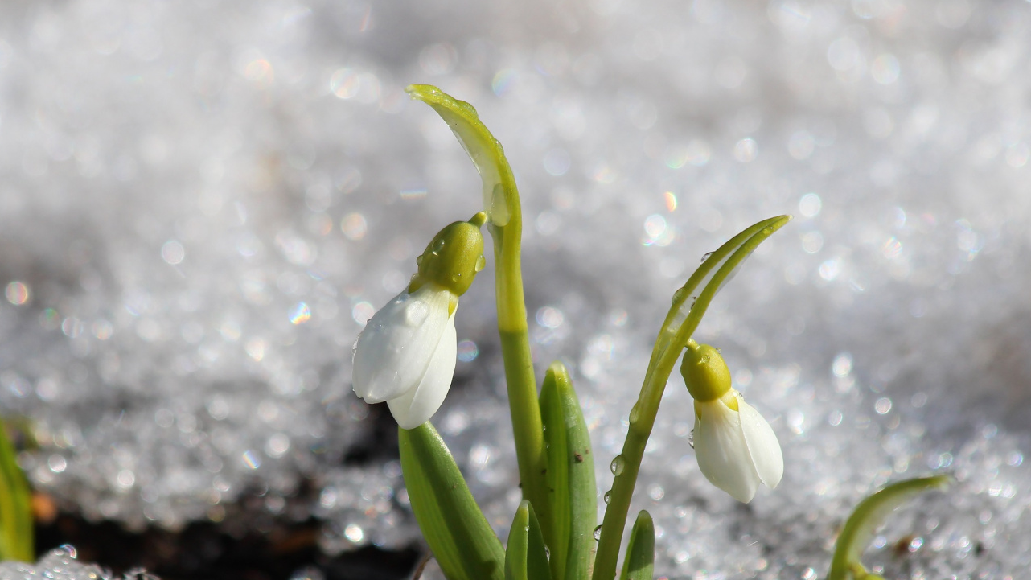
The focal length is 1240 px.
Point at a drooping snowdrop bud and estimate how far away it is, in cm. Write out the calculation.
Location: (419, 329)
Edges: (387, 405), (478, 213)
Apparent span = √((478 - 387)² + (405 - 213)²) = 212 px
Physical span ≈ 2.4 cm
Depth = focal length · physical span / apparent span = 1240 · 2.4 / 212 = 14.0 cm
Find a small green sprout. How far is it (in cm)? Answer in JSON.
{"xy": [558, 517], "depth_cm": 16.3}
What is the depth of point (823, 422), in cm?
24.3
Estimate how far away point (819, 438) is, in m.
0.238
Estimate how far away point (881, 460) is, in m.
0.234
